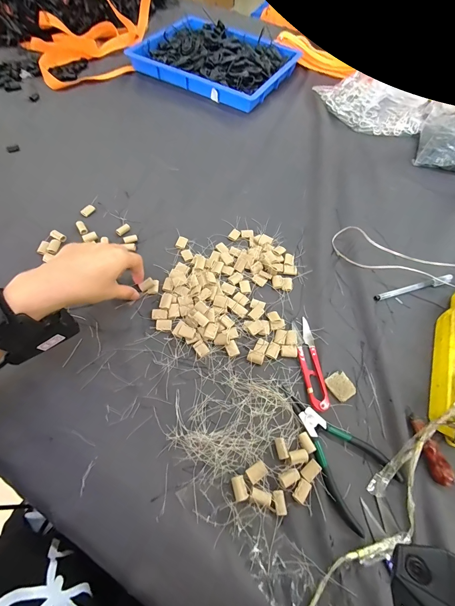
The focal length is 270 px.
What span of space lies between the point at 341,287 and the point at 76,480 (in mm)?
396

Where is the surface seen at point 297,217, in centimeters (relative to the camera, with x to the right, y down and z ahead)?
(12.0, -14.8, 46.8)

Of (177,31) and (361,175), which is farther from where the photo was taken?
(177,31)

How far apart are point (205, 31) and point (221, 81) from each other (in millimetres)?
205

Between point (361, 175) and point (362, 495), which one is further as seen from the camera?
point (361, 175)

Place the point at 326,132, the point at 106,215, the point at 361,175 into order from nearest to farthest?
the point at 106,215
the point at 361,175
the point at 326,132

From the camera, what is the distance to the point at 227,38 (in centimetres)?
66.9

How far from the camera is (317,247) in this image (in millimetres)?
440

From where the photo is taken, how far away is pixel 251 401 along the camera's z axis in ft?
1.042

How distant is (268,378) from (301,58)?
2.690 feet

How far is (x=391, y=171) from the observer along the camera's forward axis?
1.742ft

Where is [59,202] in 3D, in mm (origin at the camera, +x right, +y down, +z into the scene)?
(-375, -225, 609)

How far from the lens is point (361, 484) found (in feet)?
0.933

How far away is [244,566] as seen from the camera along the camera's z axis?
0.806 ft

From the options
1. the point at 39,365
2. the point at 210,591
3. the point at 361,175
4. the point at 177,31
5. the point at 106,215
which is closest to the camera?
the point at 210,591

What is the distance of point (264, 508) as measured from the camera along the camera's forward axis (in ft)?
0.865

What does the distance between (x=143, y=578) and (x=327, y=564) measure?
16.4 cm

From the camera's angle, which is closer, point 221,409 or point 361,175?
point 221,409

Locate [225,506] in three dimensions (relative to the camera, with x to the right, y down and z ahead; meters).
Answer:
(-0.002, 0.199, 0.266)

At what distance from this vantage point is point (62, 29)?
0.728 m

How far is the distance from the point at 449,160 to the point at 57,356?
2.485 ft

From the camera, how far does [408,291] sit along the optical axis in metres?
0.405

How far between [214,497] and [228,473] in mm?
24
